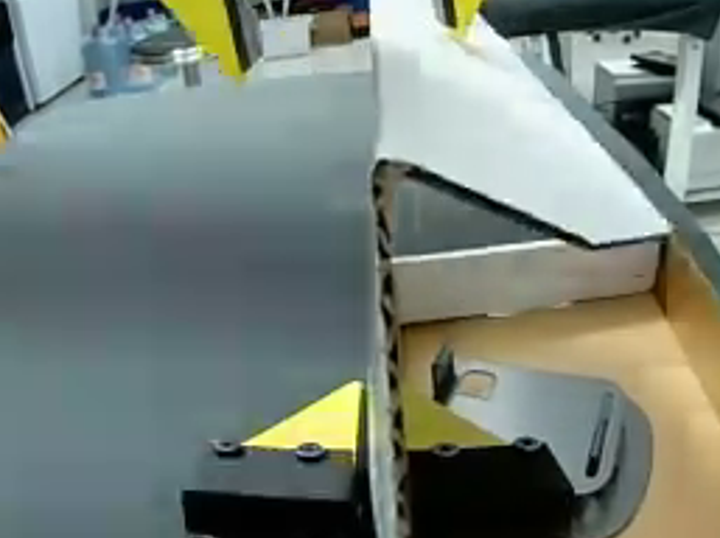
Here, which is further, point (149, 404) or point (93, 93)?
point (93, 93)

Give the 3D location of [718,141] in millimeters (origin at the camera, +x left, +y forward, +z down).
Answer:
(-1062, 1493, -342)

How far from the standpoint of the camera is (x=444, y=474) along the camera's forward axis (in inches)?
3.37

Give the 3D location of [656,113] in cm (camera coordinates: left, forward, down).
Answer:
(-91.0, 160.3, -45.1)

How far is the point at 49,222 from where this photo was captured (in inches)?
17.00

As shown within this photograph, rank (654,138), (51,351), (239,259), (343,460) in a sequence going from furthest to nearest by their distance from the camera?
1. (654,138)
2. (239,259)
3. (51,351)
4. (343,460)

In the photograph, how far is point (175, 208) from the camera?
1.402ft

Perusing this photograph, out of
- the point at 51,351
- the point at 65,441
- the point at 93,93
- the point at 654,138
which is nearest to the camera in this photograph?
the point at 65,441

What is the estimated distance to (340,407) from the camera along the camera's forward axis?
0.350 ft

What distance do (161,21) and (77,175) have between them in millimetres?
3689

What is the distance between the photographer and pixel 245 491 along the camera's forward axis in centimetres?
7.8

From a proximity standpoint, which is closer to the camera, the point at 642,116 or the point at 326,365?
the point at 326,365

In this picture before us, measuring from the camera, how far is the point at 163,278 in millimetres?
350

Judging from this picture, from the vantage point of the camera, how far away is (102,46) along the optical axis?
3388mm

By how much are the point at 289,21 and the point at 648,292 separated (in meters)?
3.951

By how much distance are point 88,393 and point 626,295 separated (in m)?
0.275

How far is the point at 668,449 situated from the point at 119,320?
284 millimetres

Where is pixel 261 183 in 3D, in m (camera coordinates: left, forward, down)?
(0.076, 0.449, -0.065)

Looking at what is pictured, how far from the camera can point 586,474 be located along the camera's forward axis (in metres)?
0.184

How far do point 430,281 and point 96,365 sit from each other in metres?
0.177

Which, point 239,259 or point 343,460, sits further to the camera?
point 239,259

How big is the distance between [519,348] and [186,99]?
1.780ft

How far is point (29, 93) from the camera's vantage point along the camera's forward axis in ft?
11.649
